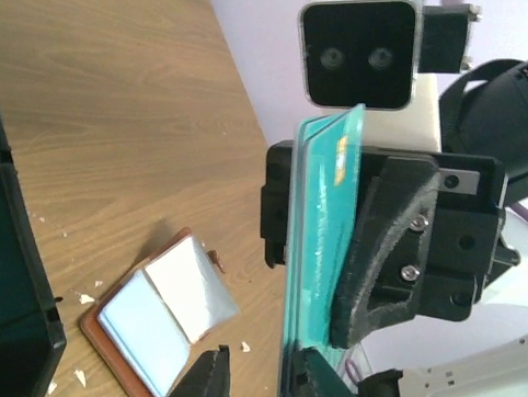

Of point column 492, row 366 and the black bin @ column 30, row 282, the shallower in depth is the black bin @ column 30, row 282.
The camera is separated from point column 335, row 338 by 115 millimeters.
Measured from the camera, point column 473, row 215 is 177 millimeters away.
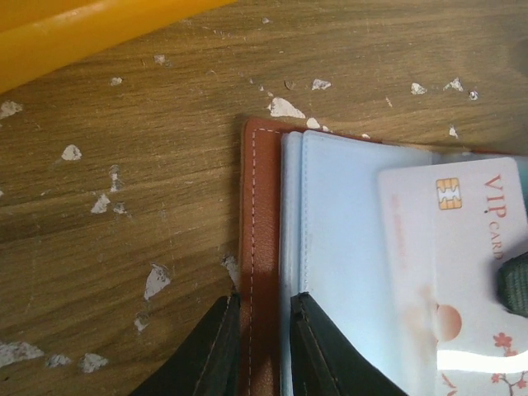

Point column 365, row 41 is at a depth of 131 millimeters.
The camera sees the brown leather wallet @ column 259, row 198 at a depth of 104 millimeters.
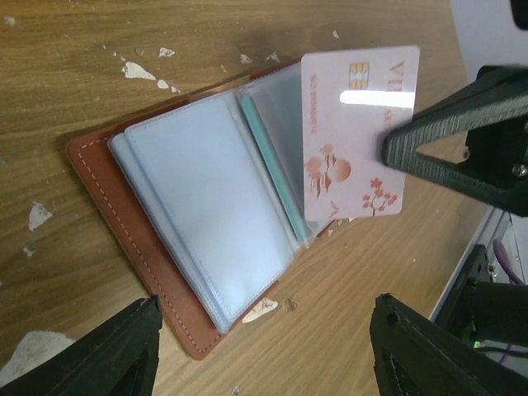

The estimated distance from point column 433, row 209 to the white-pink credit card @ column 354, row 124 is 240 millimeters.
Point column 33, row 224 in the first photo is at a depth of 317 millimeters.
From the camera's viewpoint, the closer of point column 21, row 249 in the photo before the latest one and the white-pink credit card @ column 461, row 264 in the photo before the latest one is point column 21, row 249 in the photo before the latest one.
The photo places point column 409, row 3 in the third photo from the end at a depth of 146 millimeters.
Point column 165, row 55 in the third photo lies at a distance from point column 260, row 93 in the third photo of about 50 millimeters.
